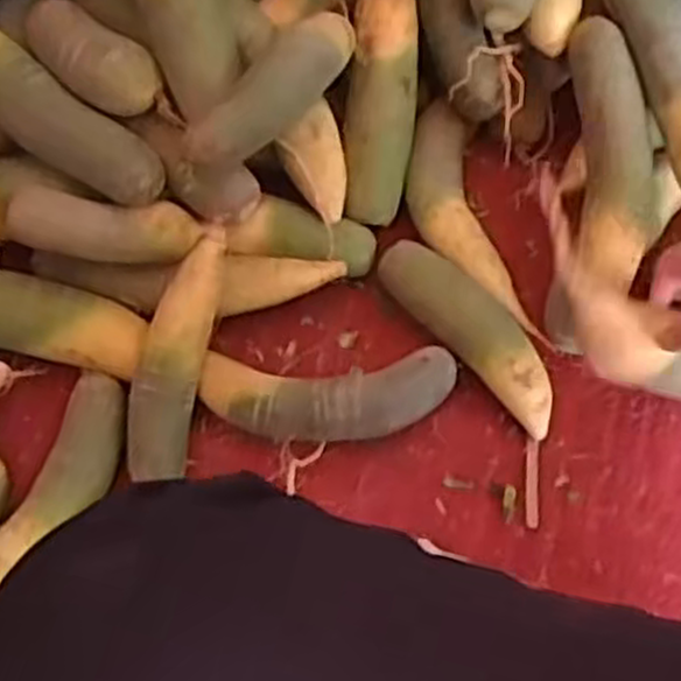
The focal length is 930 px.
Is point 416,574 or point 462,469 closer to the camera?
point 416,574

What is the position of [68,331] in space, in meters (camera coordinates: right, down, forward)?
(-0.204, -0.007, 0.706)

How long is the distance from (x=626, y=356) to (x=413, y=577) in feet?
1.262

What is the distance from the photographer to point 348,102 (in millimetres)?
746

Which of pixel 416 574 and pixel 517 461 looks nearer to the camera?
pixel 416 574

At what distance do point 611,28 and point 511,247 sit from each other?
190 millimetres

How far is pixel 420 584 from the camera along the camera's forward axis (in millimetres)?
268

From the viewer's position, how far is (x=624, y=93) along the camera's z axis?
67.9 centimetres

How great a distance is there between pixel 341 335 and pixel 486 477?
0.160 metres

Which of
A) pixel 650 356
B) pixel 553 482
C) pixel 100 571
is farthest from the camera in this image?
pixel 553 482

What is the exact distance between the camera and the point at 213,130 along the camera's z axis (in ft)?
2.092

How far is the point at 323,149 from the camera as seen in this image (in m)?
0.734

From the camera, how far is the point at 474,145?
827 millimetres

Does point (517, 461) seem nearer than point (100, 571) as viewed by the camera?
No

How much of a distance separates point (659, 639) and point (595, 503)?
39.6 centimetres

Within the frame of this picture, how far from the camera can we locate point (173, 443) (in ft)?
2.242

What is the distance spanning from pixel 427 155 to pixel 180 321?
0.256 metres

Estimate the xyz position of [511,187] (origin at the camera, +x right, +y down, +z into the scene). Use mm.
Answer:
(147, -132, 792)

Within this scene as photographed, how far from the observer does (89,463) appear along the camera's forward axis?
0.679m

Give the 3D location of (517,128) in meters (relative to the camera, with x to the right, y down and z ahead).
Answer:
(0.155, -0.185, 0.802)

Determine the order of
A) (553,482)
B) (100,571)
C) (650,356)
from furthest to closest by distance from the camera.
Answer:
(553,482), (650,356), (100,571)

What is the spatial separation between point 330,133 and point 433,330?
0.583ft

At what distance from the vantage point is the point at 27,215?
68.5 centimetres
